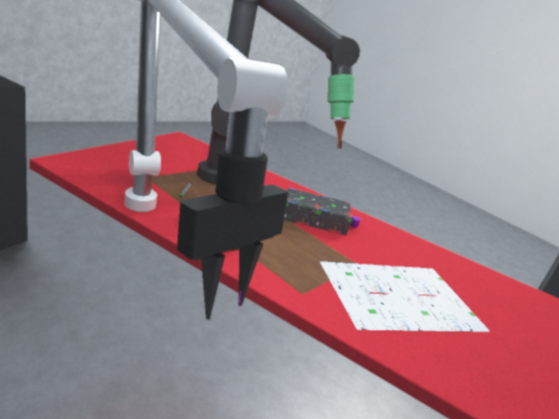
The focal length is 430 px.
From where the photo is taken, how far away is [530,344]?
87.2 centimetres

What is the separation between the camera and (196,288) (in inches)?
80.53

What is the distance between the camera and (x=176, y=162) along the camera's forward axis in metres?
1.271

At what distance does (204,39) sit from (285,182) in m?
0.814

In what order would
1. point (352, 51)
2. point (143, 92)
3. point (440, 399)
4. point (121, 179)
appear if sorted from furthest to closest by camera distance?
point (352, 51)
point (121, 179)
point (143, 92)
point (440, 399)

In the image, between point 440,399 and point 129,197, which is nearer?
point 440,399

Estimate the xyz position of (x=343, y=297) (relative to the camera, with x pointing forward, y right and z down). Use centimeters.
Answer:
(85.9, 12.6, 17.4)

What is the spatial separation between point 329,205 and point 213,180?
32.7 cm

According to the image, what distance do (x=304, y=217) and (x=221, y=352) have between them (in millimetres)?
896

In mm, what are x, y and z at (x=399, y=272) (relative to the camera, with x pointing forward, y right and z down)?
(1000, 276, 146)

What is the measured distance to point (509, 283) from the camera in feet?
3.553

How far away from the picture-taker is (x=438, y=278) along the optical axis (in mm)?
1018

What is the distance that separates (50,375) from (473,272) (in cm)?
137.3

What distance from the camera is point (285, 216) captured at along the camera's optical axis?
1094 mm

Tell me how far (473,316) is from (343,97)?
25.37 inches

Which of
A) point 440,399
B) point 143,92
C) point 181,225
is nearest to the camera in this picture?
point 181,225

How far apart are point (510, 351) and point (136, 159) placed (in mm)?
839

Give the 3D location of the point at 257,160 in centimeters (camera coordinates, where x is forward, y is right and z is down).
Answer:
(45.9, -2.4, -5.2)

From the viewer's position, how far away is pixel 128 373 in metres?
1.534

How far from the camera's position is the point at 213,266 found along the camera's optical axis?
493mm

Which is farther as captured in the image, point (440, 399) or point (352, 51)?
point (352, 51)

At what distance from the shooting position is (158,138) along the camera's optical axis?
1421 millimetres
